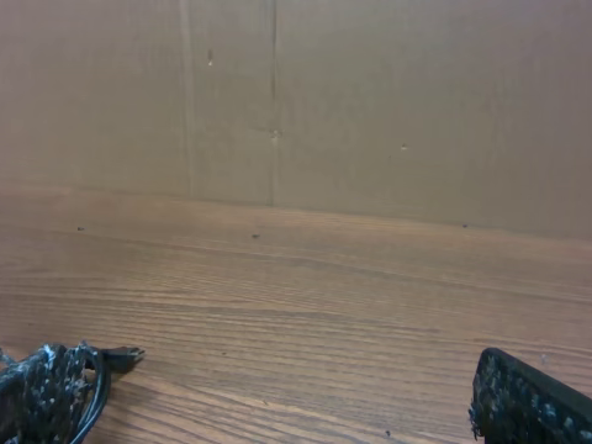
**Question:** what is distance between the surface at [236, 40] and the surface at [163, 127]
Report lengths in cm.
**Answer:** approximately 18.6 centimeters

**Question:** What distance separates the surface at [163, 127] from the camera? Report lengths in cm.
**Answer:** approximately 64.9 centimeters

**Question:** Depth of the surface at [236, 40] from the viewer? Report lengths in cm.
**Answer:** approximately 57.4 centimeters

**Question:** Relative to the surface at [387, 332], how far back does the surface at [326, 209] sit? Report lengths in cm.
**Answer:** approximately 25.7 centimeters

